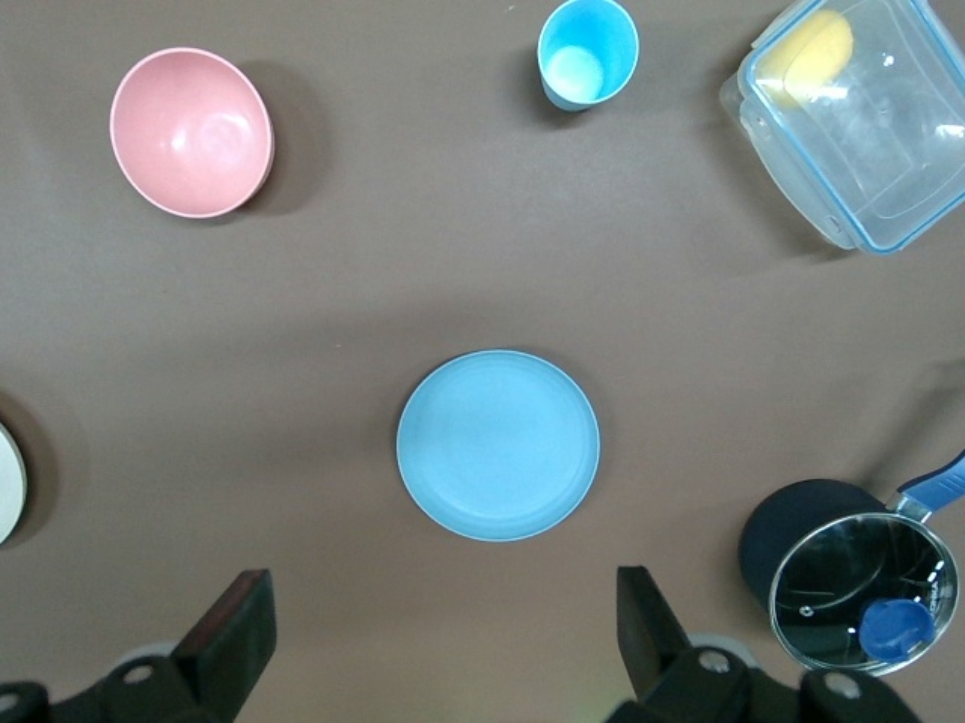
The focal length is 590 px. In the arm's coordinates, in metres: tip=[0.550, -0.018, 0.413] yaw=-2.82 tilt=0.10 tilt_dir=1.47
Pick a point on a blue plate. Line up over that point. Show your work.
Blue plate: at (498, 446)
Where the gripper would land: (489, 336)
Gap right in the image: about 0.009 m
Gap up in the image: about -0.113 m
Image right, in the arm's axes = (cos(yaw), sin(yaw)) = (cos(-2.82), sin(-2.82)) = (-0.949, -0.316)
Image up, in the arm's axes = (-sin(yaw), cos(yaw)) = (0.316, -0.949)
Move = gap right * image right + gap up * image up = 0.009 * (-0.949, -0.316) + (-0.113) * (0.316, -0.949) = (-0.044, 0.104) m
Target = tip + move = (0.550, -0.018) + (-0.044, 0.104) = (0.506, 0.086) m
Length of the move = sqrt((-0.044)^2 + 0.104^2) = 0.113 m
Lined up already (within 0.02 m)? 0.113 >= 0.02, so no
